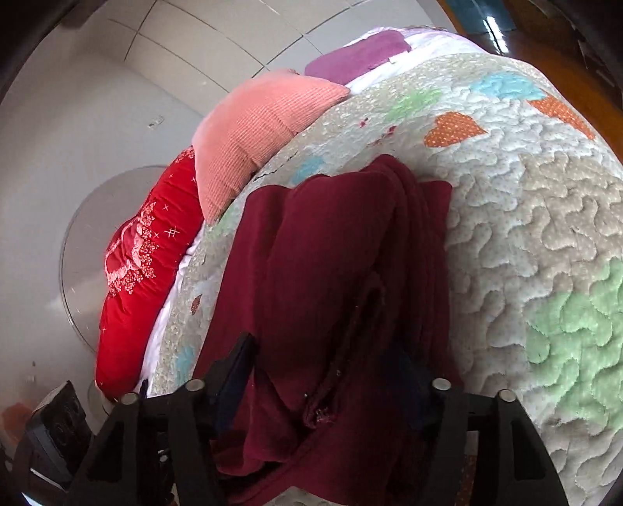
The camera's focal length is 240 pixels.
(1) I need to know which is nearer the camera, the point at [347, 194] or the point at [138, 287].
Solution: It's the point at [347, 194].
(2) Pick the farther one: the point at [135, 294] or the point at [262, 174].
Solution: The point at [135, 294] sits farther back.
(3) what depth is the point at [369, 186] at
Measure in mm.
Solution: It's roughly 108 mm from the lens.
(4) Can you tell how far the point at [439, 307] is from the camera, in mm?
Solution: That's 114 mm.
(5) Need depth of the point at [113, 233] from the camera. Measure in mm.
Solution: Roughly 1172 mm.
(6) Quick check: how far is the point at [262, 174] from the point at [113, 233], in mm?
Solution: ~1427 mm
